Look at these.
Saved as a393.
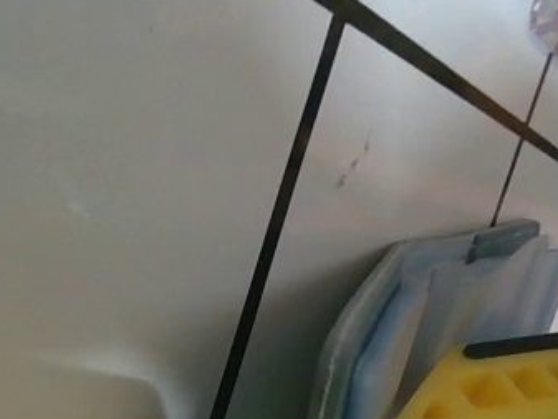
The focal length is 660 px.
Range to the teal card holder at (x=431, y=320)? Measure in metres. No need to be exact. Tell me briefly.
Roughly 0.14m from the viewpoint.
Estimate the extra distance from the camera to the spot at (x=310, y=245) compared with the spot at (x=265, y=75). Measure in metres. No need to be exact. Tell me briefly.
Roughly 0.02m farther from the camera.
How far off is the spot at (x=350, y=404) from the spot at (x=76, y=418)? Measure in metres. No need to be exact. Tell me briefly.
Straight line: 0.05m.
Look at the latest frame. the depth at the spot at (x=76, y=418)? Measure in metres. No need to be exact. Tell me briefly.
Estimated at 0.08m.
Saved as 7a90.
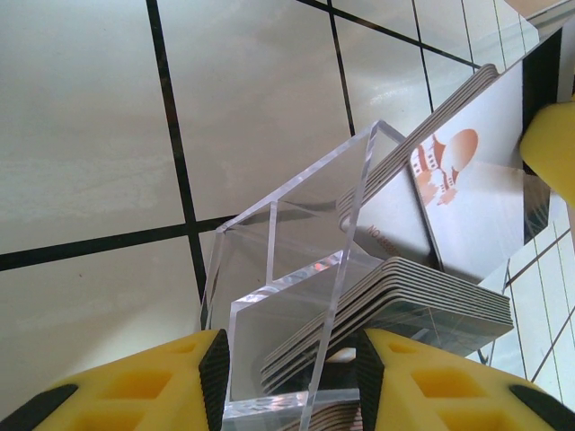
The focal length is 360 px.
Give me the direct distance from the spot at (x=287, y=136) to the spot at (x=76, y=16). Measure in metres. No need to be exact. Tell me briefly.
Roughly 0.08m.
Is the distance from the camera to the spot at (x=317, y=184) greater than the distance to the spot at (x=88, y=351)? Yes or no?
Yes
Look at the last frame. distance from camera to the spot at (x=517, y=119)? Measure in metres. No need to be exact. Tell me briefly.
Close to 0.10m.
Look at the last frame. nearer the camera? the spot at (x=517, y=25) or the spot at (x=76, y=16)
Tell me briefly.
Looks like the spot at (x=76, y=16).
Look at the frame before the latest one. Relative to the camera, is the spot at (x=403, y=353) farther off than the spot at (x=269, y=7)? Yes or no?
Yes
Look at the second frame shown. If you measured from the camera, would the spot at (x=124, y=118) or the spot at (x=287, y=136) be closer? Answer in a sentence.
The spot at (x=124, y=118) is nearer the lens.
